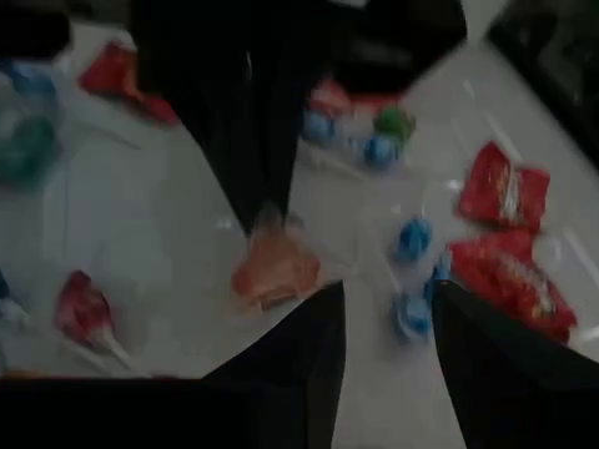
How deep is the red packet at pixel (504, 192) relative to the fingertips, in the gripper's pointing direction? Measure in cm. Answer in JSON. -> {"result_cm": 20.7}
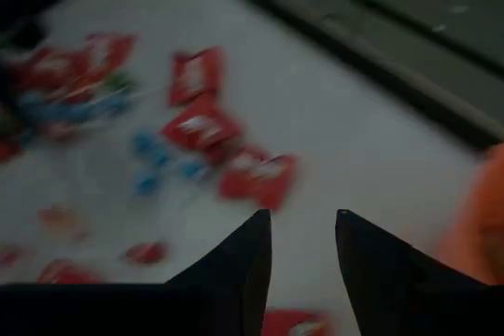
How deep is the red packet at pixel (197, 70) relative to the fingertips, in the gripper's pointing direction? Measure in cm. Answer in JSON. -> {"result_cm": 31.4}
